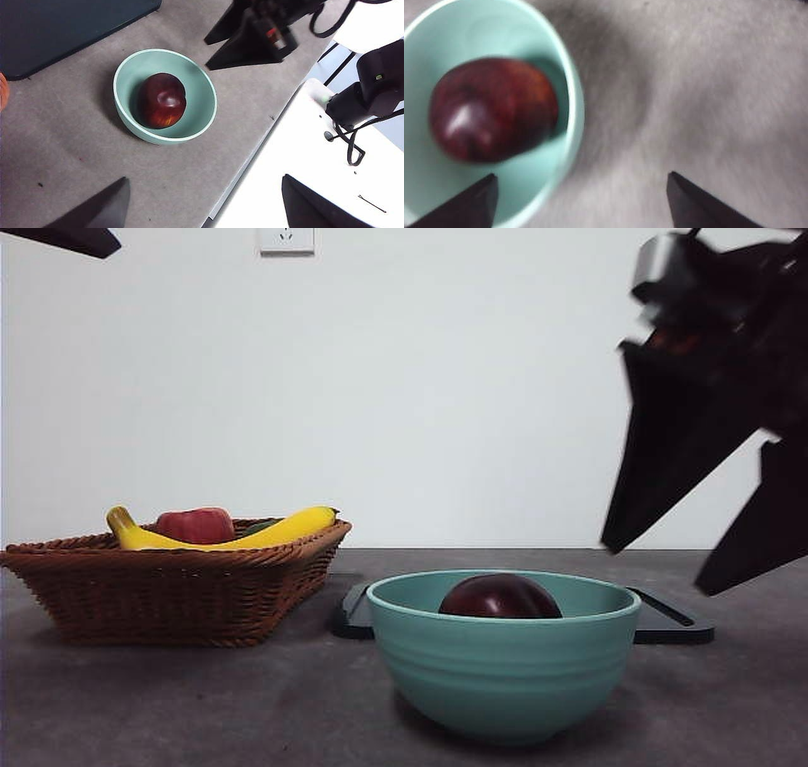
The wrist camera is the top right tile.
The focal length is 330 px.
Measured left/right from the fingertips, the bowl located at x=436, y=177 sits 8.1 centimeters left.
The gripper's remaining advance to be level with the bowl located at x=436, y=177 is 5.1 centimeters.
